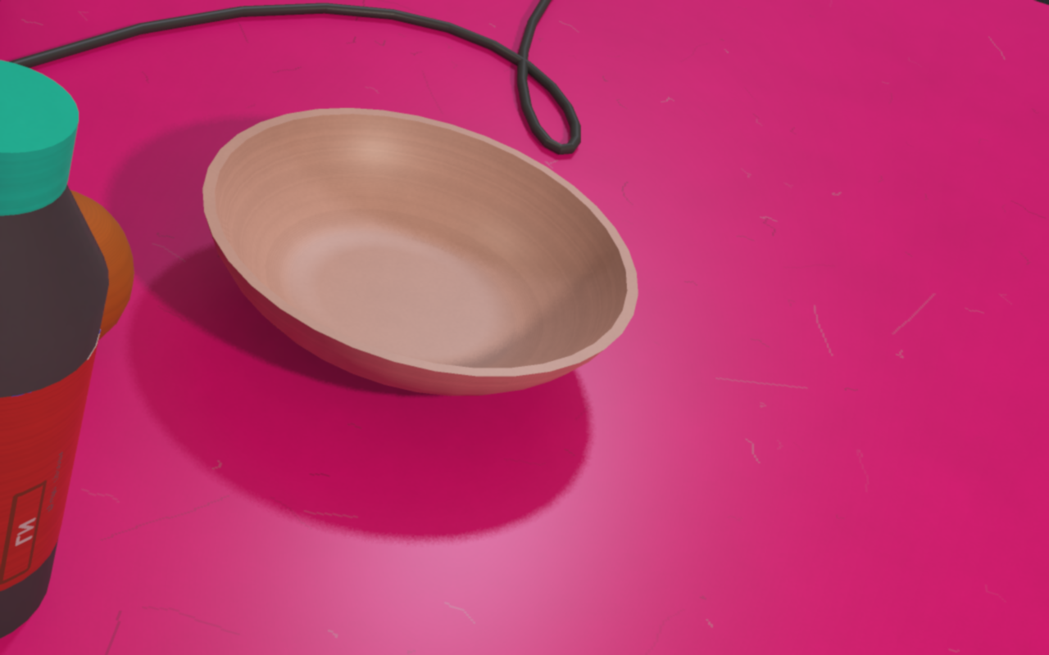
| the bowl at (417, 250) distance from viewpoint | 528 mm. |
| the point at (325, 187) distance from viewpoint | 527 mm. |
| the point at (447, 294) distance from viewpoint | 516 mm. |
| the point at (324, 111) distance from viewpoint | 527 mm. |
